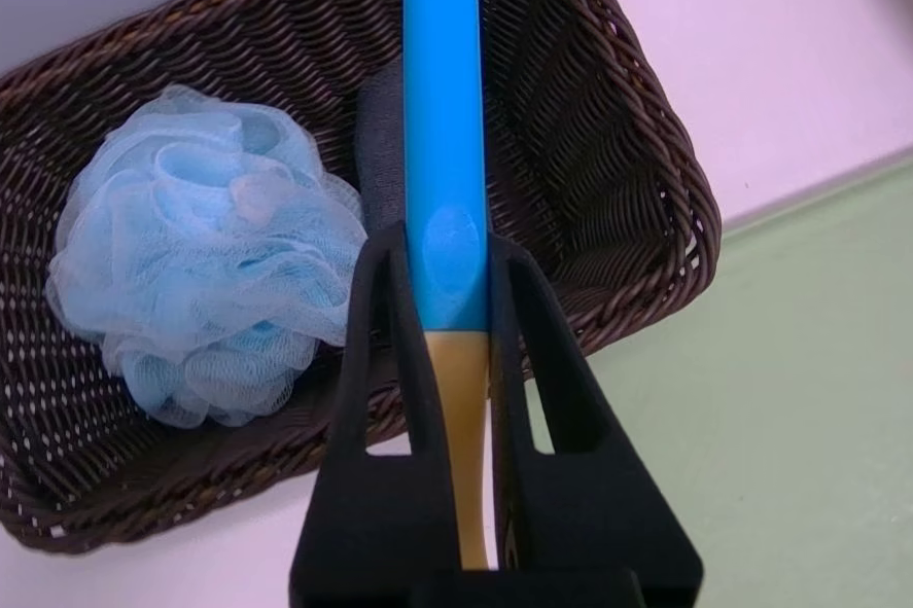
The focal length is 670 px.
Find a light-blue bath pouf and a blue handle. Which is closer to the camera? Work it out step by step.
Light-blue bath pouf: at (201, 250), depth ≈ 24.0 cm
Blue handle: at (442, 85), depth ≈ 11.3 cm
Depths: 11.3 < 24.0
Closer: blue handle
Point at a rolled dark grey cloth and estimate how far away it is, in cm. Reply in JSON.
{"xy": [378, 148], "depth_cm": 30.8}
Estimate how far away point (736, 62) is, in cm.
35.8
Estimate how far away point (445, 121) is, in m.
0.112
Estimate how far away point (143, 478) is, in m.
0.264
